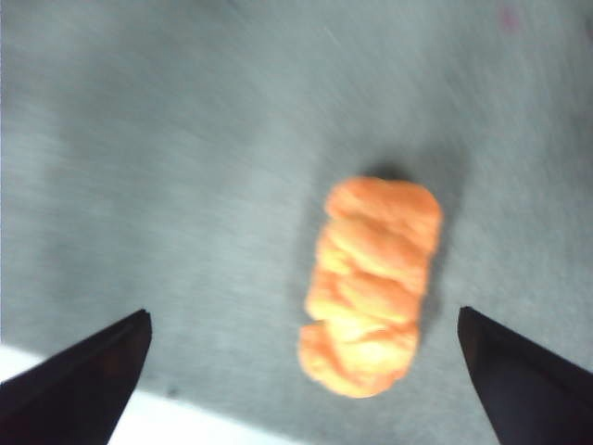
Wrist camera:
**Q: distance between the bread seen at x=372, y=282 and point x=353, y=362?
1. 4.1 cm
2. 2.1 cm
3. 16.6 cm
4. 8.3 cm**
1

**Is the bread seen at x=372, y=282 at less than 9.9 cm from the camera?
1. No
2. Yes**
1

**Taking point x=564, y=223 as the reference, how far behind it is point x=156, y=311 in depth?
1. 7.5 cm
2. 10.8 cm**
1

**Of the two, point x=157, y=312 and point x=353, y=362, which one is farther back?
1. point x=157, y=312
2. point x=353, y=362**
1

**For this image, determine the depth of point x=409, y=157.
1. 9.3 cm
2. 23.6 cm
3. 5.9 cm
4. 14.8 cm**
2

